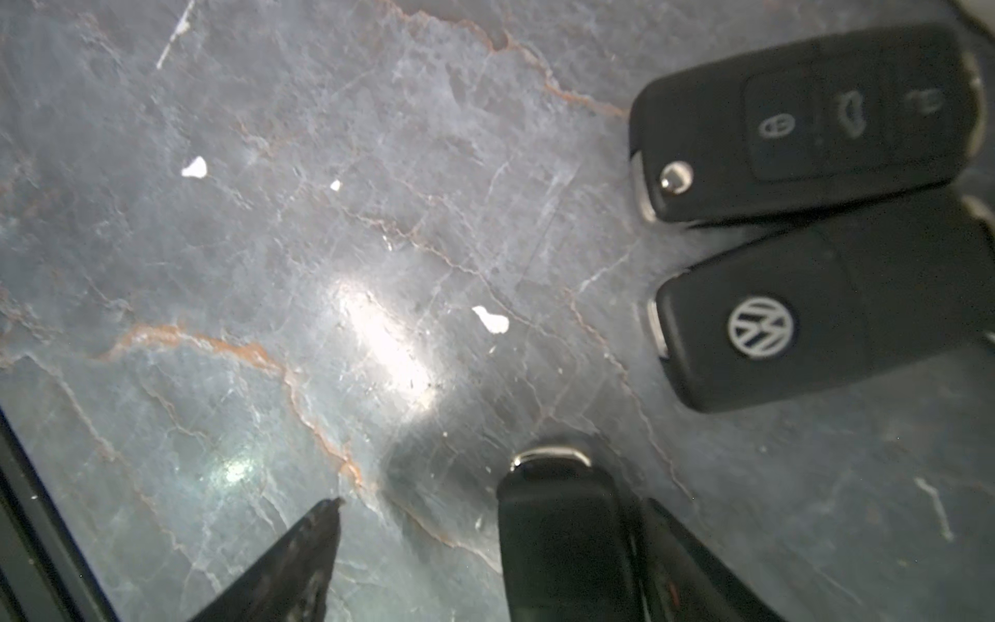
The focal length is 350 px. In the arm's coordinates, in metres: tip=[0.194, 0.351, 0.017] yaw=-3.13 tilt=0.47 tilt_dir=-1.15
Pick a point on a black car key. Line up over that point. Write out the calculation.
Black car key: at (564, 539)
Going straight down, the gripper lands at: (495, 489)
Offset right in the image: about 0.020 m
Offset up in the image: about 0.000 m
Image right, in the arm's axes = (cos(yaw), sin(yaw)) = (cos(-3.13), sin(-3.13)) = (-1.000, -0.012)
Image up, in the arm's axes = (-sin(yaw), cos(yaw)) = (0.012, -1.000)
Move = offset right * image right + offset up * image up = 0.020 * (-1.000, -0.012) + 0.000 * (0.012, -1.000) = (-0.020, 0.000) m
Goal = tip + move = (0.194, 0.351) + (-0.020, 0.000) = (0.174, 0.351) m
Length of the move = sqrt((-0.020)^2 + 0.000^2) = 0.02000 m
Lined up before the move (within 0.02 m)? 0.02000 >= 0.02, so no
